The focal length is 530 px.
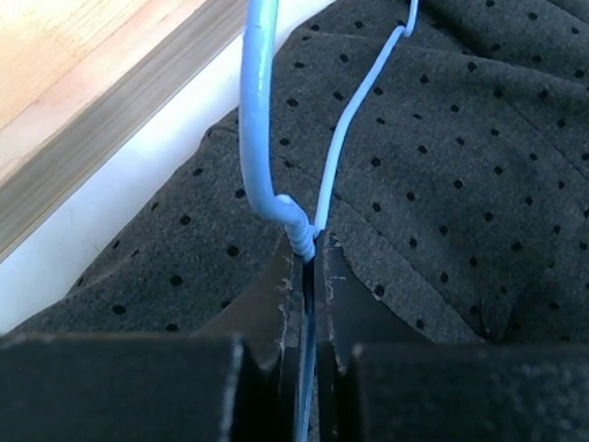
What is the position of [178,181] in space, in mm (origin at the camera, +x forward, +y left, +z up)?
(229, 50, 18)

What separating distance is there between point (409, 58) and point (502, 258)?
107 millimetres

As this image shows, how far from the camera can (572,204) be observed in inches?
9.63

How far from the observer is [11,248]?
0.239 m

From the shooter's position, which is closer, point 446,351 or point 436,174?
point 446,351

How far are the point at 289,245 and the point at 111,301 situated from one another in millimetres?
107

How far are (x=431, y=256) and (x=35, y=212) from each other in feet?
0.572

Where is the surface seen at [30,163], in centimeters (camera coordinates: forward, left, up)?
(20.5, 10.1, 2.2)

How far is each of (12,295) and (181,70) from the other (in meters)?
0.126

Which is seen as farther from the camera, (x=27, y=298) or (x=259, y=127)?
(x=27, y=298)

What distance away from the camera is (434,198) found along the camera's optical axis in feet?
0.778

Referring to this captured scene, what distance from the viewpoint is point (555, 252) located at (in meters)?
0.239

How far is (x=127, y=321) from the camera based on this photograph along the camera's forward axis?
8.17 inches

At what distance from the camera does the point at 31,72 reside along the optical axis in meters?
0.253

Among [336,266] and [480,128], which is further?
[480,128]

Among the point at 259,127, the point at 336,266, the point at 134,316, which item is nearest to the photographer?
the point at 259,127

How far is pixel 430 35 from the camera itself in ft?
0.885

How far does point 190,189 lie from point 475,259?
0.424 ft

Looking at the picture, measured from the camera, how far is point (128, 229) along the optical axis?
223 mm

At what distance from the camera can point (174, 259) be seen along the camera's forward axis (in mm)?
214

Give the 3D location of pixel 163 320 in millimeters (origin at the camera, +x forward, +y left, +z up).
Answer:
(209, 51, -38)

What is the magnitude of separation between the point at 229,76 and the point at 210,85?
11 millimetres

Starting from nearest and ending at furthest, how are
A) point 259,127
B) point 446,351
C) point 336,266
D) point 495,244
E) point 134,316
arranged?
point 446,351 → point 259,127 → point 336,266 → point 134,316 → point 495,244
